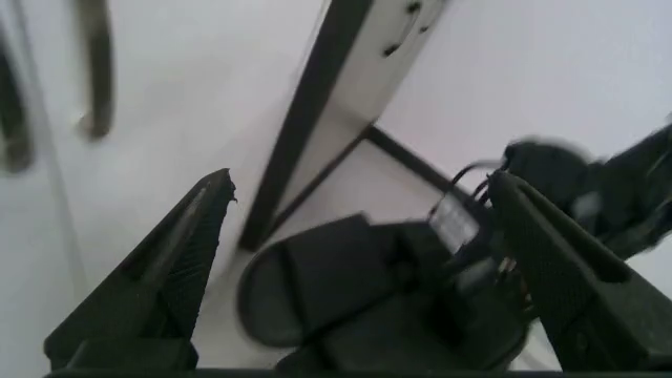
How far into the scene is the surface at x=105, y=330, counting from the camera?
6.5 cm
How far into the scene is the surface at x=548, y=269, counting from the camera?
9.1 cm
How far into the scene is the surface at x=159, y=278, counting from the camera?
7.6 cm
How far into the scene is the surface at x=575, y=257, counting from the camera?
8.3 cm
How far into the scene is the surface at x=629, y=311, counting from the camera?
7.0 cm
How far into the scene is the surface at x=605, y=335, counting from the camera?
7.1 cm
